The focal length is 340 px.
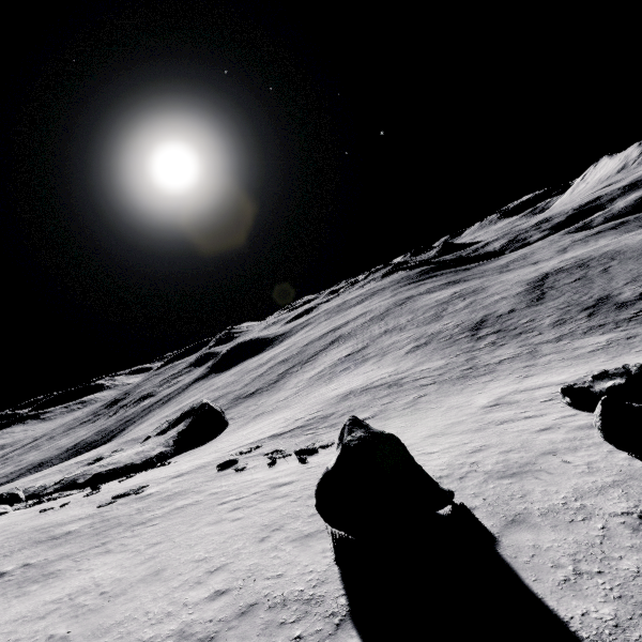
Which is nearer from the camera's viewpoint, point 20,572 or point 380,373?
point 20,572

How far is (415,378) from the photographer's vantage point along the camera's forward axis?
29.8m

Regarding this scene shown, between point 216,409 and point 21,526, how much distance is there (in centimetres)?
3331

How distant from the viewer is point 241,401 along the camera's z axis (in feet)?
221

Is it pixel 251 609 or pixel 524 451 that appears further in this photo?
pixel 524 451

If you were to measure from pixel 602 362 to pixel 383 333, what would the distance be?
141 ft

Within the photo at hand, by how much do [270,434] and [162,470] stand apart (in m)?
9.09

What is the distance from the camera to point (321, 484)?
8.04 meters

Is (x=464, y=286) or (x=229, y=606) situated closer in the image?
(x=229, y=606)

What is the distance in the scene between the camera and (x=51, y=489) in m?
36.9

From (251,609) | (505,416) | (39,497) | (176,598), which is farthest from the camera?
(39,497)

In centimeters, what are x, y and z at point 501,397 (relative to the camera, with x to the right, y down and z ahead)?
(991, 428, 1905)

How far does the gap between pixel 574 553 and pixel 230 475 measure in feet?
51.1

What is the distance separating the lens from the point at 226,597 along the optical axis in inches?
285

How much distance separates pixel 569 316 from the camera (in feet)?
110

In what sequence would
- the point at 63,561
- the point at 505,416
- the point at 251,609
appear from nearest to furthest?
the point at 251,609
the point at 63,561
the point at 505,416

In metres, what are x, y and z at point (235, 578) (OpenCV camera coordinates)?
(-2.00, 6.04, 7.83)

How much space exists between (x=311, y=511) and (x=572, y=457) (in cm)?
762

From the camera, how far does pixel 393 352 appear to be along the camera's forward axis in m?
46.8

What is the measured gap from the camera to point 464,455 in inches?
467

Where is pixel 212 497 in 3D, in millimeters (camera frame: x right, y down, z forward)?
(-4724, 7681, 14567)

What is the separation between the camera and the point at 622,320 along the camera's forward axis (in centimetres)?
2851

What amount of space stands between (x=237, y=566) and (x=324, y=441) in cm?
1125
